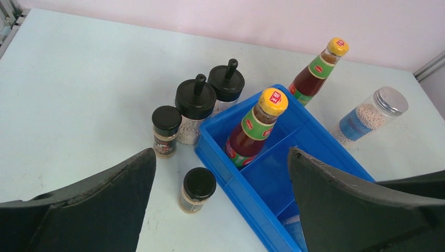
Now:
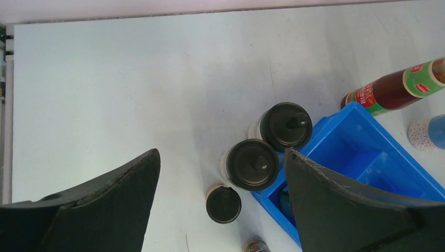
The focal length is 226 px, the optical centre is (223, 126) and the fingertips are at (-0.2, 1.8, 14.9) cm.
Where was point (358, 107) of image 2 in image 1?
[283, 89]
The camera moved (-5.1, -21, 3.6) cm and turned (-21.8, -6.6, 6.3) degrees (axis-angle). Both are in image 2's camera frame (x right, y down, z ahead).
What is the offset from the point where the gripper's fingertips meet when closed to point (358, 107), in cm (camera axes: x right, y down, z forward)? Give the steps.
Same point in image 1: (283, 89)
Lens distortion: small
With the camera's turn undone = (283, 89) rotated by (21.8, 6.6, -6.3) degrees = (314, -24)
Parallax in y = -24 − 107 = -131 px
Pixels from centre = -24 − 126 = -150 px
Depth = (focal length × move down − pixels from centre × move ahead) / parallax = (226 × (-21) − (-150) × 3.6) / (-131) = (-4746 − (-540)) / (-131) = -4206 / (-131) = 32.1 cm
Right of the camera ≈ 19.4 cm
Down from the camera ≈ -2.7 cm
From the fingertips = (right, down, depth) − fingertips = (19.4, -2.7, 32.1) − (-0.2, 1.8, 14.9) = (19.6, -4.5, 17.2) cm
Would closing now pinch that exact spot? no
